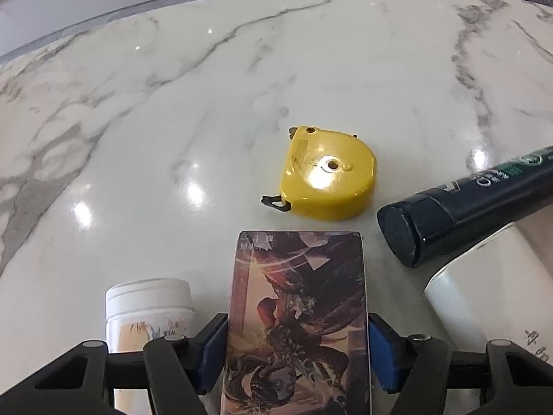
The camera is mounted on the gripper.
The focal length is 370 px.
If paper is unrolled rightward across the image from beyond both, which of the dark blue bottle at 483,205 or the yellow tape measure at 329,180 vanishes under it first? The yellow tape measure
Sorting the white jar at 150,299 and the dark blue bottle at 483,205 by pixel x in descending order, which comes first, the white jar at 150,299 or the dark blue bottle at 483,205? The dark blue bottle
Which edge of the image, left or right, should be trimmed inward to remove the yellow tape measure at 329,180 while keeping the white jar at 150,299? Right
